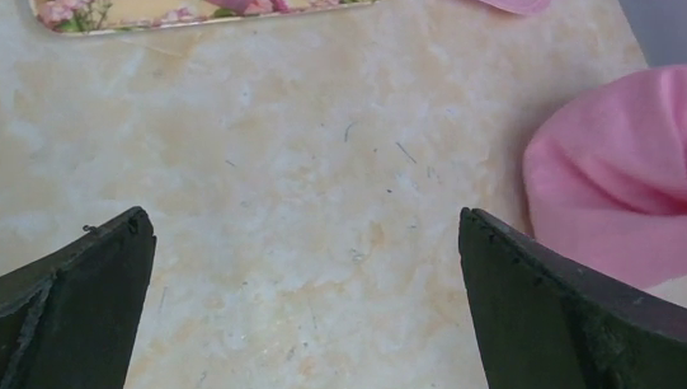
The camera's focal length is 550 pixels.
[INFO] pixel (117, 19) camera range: 0.372 m
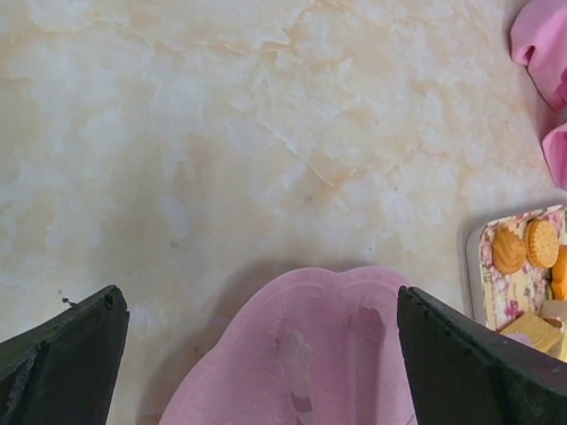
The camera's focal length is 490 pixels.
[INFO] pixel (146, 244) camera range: 0.258 m
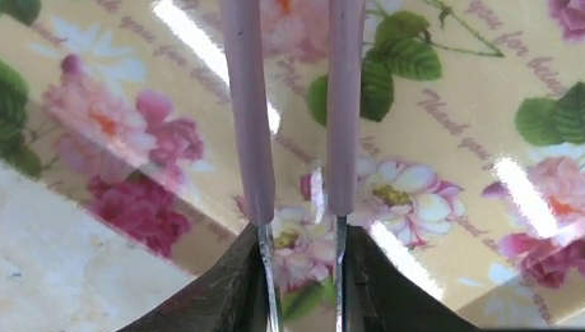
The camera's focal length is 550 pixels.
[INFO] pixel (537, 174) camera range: 0.140 m
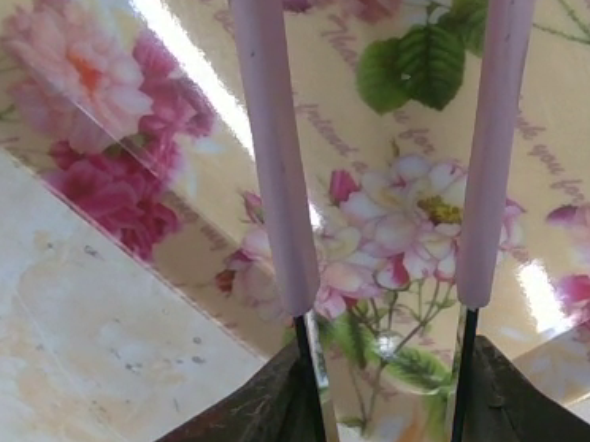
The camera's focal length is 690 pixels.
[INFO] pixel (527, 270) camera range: 0.158 m
